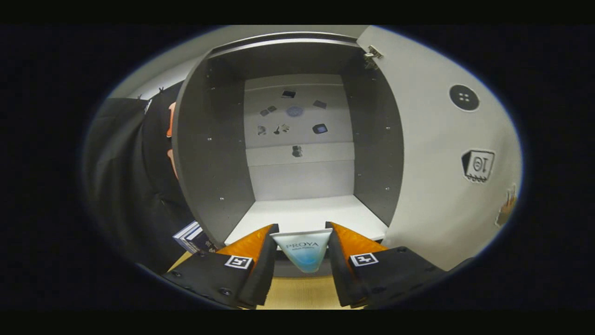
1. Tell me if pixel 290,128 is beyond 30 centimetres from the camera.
Yep
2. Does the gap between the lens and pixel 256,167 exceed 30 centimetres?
Yep
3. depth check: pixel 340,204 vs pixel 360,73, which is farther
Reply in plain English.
Of pixel 340,204 and pixel 360,73, the one farther from the camera is pixel 340,204.
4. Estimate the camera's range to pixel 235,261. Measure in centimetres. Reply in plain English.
Pixel 235,261 lies at roughly 6.9 centimetres from the camera.
